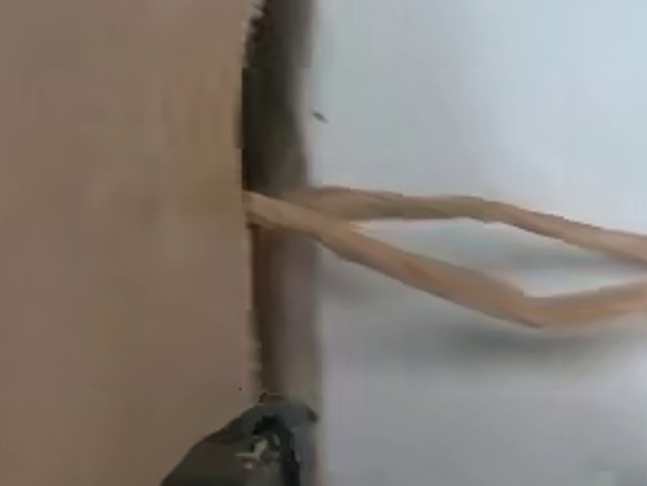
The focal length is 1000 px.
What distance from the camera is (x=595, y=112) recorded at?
150 millimetres

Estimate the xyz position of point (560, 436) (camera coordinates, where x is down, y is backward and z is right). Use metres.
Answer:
(0.024, -0.120, 0.030)

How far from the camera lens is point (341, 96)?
0.534 feet

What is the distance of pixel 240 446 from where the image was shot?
0.089 m

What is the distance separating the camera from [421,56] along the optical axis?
165 mm

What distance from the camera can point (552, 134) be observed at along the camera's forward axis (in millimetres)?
149

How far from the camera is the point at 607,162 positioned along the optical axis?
0.470ft

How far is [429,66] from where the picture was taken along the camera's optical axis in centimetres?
16.3

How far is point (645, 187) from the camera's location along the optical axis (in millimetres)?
139

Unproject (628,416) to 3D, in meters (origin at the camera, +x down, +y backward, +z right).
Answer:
(0.022, -0.120, 0.038)

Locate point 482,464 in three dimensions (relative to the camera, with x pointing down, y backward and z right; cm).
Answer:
(2.8, -12.0, 2.0)

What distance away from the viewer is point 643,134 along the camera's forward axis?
145 millimetres
